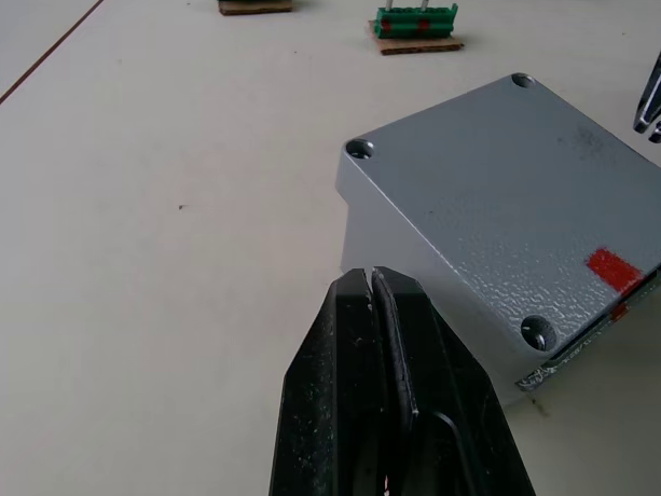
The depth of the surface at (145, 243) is 15.3 cm.
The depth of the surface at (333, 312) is 7.7 cm.
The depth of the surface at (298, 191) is 17.3 cm.
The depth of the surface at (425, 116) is 12.0 cm.
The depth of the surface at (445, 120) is 12.1 cm.
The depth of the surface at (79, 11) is 23.2 cm.
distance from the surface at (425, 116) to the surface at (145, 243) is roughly 10.6 cm
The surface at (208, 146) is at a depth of 18.3 cm.
